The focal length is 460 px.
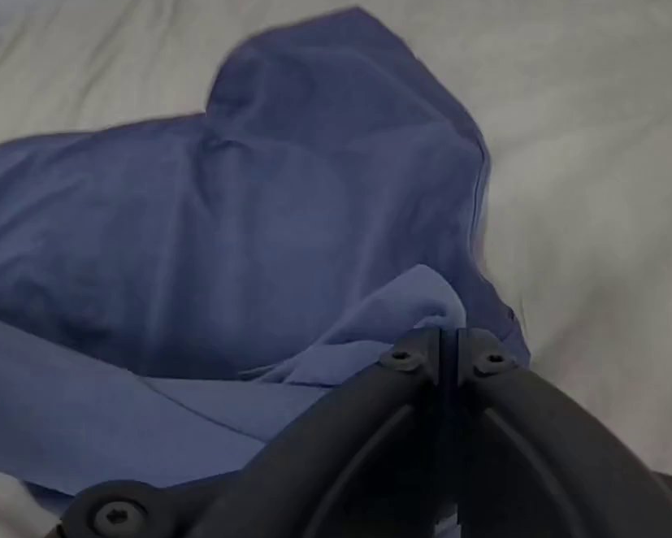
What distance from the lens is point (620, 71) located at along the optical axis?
27.1 cm

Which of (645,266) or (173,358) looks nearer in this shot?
(645,266)

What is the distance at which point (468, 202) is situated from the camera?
0.792 feet

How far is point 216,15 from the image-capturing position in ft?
1.78

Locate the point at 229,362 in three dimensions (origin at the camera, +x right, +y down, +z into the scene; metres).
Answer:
(-0.057, 0.051, 0.245)

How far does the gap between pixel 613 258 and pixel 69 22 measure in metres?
0.99

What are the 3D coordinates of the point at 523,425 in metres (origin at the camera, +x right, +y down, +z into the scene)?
(0.030, 0.029, 0.074)

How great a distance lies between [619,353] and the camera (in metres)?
0.18

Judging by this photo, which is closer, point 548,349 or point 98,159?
point 548,349

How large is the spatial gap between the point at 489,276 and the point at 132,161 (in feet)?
0.92

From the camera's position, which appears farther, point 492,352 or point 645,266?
point 645,266

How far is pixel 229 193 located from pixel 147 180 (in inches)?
3.22

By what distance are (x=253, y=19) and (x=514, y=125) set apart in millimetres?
378

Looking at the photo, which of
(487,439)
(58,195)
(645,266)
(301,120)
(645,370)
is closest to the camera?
(487,439)

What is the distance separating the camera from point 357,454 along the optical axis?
0.07 metres

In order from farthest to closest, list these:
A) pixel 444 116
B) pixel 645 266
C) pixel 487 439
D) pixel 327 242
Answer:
pixel 444 116 > pixel 327 242 > pixel 645 266 > pixel 487 439

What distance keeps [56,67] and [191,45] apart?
0.934 ft

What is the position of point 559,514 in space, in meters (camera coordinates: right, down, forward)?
(0.029, 0.038, 0.057)

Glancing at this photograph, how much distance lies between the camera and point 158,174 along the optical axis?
32.5 centimetres

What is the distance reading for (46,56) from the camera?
2.151ft

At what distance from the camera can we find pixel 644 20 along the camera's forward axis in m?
0.29

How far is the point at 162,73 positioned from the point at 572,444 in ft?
1.72

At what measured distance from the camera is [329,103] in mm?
300
